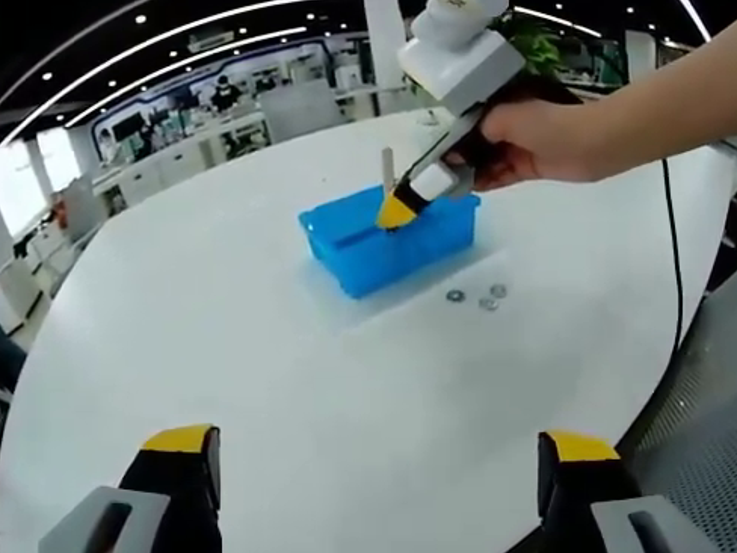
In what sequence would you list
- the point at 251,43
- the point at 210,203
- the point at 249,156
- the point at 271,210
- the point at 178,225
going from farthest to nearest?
the point at 251,43
the point at 249,156
the point at 210,203
the point at 178,225
the point at 271,210

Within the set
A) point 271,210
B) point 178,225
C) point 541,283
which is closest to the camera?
point 541,283

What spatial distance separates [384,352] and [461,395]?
0.070m

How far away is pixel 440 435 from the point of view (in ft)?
0.596

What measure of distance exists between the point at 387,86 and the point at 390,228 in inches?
124.72

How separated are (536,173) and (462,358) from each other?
6.12 inches

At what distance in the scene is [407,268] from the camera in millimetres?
309

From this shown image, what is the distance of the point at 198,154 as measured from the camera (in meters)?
2.125

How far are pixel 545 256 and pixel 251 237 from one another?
0.393m

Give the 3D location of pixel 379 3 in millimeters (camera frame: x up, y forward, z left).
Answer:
(2755, 2345, -79)

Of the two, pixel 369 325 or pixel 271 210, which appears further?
pixel 271 210

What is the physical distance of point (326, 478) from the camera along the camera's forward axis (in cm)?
17.0

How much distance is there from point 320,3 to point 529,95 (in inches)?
199.70

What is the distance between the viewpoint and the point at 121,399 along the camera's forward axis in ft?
0.773

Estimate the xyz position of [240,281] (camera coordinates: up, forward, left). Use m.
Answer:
(-0.006, 0.360, 0.152)

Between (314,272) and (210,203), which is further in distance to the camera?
(210,203)

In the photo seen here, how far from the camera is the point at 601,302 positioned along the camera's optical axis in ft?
0.774

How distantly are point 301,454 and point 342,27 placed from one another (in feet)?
16.814

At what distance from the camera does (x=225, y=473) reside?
17.6cm

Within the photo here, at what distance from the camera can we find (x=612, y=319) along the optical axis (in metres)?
0.218

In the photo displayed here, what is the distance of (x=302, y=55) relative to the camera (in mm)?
3742

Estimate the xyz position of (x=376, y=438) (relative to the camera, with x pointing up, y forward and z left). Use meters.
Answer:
(-0.106, 0.188, -0.005)
